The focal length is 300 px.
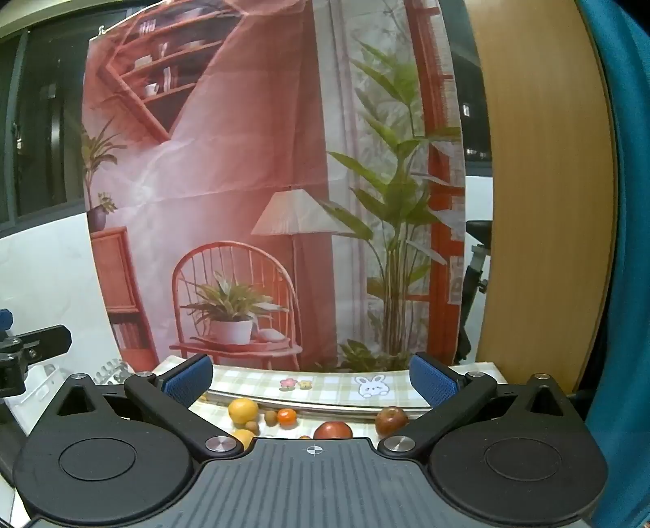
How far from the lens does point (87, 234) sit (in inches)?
45.78

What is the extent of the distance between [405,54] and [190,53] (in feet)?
2.069

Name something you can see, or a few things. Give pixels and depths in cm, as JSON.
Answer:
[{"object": "wooden panel", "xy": [540, 202], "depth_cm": 48.6}]

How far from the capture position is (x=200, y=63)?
68.2cm

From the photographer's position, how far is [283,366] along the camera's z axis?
0.973 meters

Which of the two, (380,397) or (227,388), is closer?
(380,397)

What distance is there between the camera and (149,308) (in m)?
0.950

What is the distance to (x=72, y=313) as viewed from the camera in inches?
47.25

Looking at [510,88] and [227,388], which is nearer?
[510,88]

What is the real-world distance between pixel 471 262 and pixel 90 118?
1.511 metres

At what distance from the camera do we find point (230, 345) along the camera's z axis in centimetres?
96.9

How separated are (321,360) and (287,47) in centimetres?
95.1

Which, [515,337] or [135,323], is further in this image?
[135,323]

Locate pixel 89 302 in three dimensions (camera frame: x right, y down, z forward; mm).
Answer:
(-1095, 80, 1225)

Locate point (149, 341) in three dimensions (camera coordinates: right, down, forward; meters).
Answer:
(-0.588, 0.199, 0.995)

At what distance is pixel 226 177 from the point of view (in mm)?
794

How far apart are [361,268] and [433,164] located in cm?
35.5

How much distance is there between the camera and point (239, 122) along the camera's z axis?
741 millimetres
